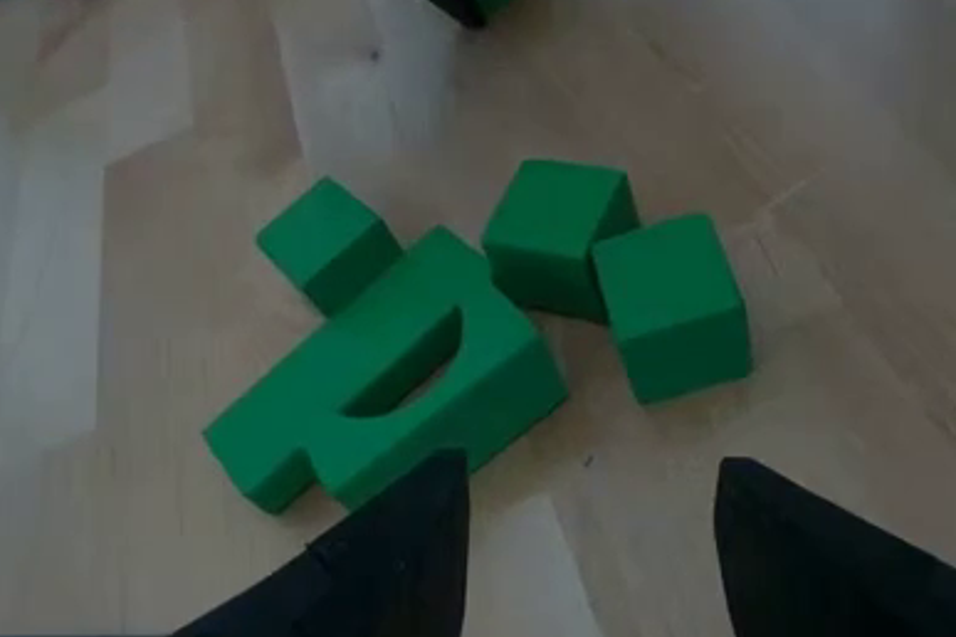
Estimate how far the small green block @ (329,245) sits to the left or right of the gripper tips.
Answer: Left 6.2 centimeters
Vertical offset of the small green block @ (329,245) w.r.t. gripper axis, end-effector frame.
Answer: Up 0.5 centimeters
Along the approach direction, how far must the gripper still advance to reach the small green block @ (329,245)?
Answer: Around 12.3 centimeters
